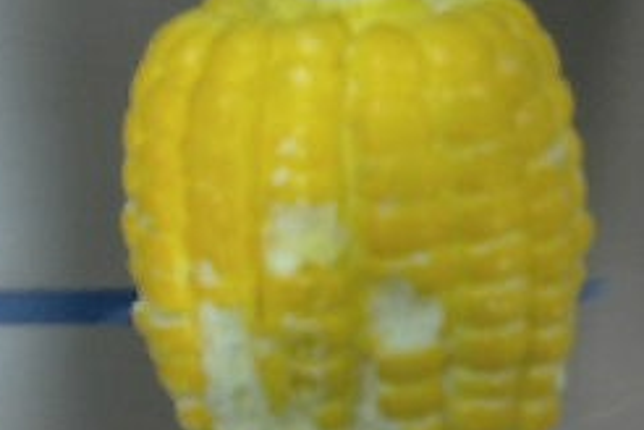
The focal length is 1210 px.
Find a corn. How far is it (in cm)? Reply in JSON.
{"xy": [354, 224], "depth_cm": 11.3}
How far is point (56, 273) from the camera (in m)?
0.319
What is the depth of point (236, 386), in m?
0.118
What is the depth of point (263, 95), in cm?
11.6
